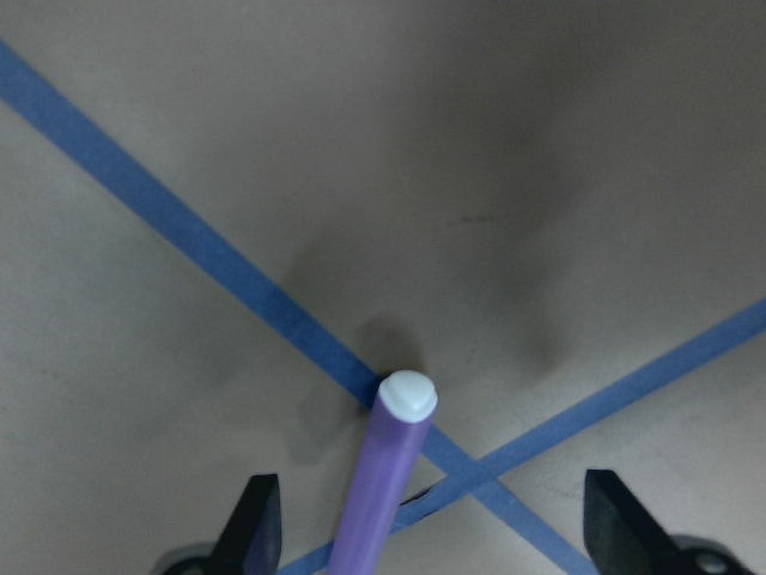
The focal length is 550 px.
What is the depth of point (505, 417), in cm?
15.9
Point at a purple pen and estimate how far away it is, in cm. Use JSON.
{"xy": [405, 401], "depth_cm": 14.0}
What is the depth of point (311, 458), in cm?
16.8
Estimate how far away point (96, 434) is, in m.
0.162
